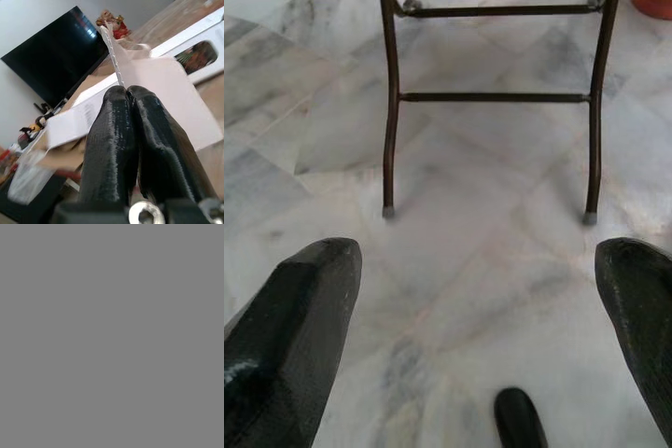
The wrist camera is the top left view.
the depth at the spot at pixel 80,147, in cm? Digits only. 28.3
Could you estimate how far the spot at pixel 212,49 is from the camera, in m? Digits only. 0.201
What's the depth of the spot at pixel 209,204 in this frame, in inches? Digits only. 2.4
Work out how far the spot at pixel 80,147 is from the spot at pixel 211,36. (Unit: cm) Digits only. 22.2
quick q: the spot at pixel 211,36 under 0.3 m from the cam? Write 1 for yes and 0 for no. 1
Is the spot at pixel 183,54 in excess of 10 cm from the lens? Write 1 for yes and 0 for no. 1
